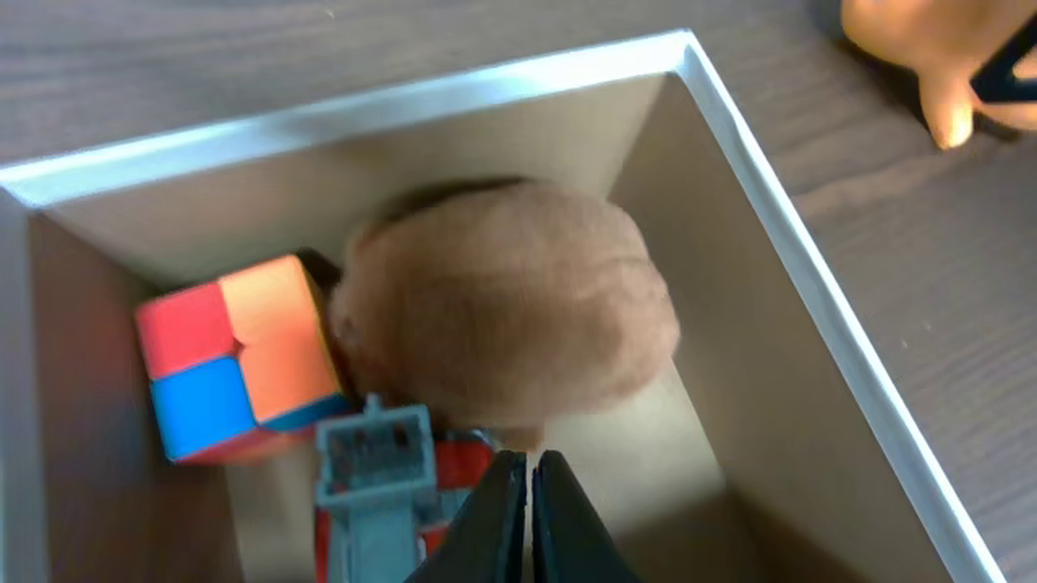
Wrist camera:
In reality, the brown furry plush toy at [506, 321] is 4 in wide.
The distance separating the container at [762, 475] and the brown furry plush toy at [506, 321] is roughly 5 in.
